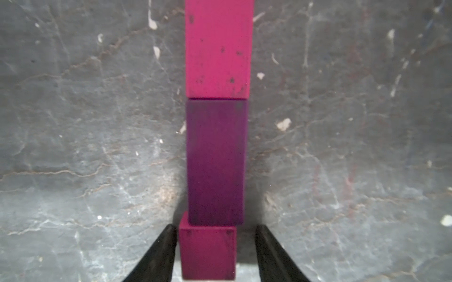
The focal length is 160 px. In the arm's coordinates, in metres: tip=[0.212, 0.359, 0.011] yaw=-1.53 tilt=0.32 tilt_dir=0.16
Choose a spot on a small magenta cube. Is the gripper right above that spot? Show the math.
Small magenta cube: pixel (207, 254)
Spot straight below the gripper: (218, 231)
Gap right in the picture ~ -0.005 m
Gap up in the picture ~ -0.003 m
Picture right, in the arm's axes = (cos(yaw), sin(yaw)) = (cos(-1.53), sin(-1.53)) = (0.041, -0.999)
Picture up, in the arm's axes = (-sin(yaw), cos(yaw)) = (0.999, 0.041)
Move = gap right * picture right + gap up * picture up = -0.005 * (0.041, -0.999) + (-0.003) * (0.999, 0.041) = (-0.003, 0.005) m
New position = tip + move = (0.212, 0.359) + (-0.003, 0.005) = (0.209, 0.364) m
Distance to move = sqrt((-0.003)**2 + 0.005**2) = 0.006 m
Lined up (within 0.02 m)? 0.006 < 0.02, so yes
